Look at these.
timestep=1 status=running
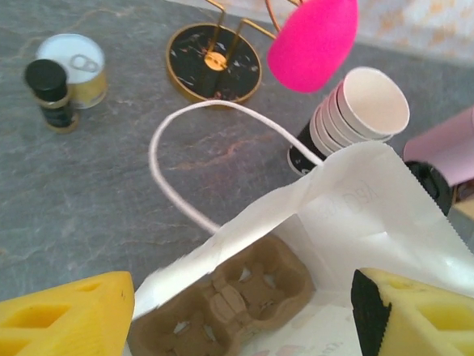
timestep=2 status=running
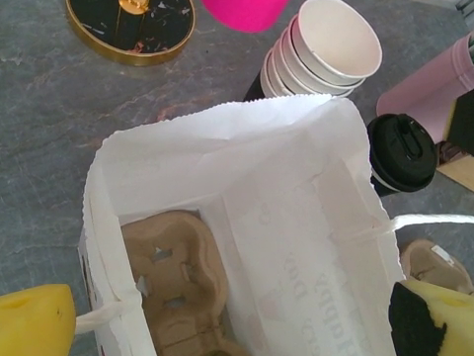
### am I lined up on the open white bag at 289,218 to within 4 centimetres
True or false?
False.

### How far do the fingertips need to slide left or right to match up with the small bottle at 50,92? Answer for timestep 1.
Approximately 20.3 centimetres left.

